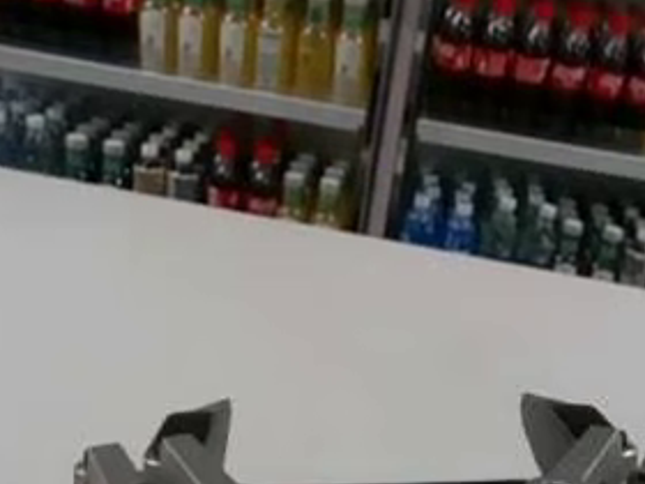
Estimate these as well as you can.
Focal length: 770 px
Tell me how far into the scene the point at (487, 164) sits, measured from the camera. 166.8 centimetres.
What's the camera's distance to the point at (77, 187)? 68.4 centimetres.
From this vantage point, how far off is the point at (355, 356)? 48.0 centimetres.
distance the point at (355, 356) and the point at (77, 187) 32.9 centimetres.
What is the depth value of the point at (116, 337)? 46.9 centimetres.
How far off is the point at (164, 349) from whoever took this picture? 46.4 centimetres.
